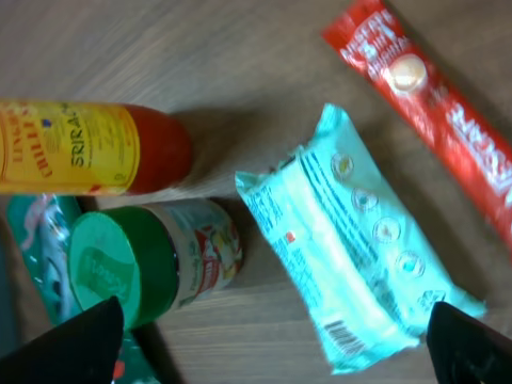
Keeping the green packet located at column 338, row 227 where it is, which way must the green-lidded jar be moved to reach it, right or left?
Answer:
right
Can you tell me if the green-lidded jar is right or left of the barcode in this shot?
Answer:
left
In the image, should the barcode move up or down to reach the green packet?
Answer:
up
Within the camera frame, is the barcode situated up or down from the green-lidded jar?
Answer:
down
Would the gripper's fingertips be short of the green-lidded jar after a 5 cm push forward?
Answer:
Yes
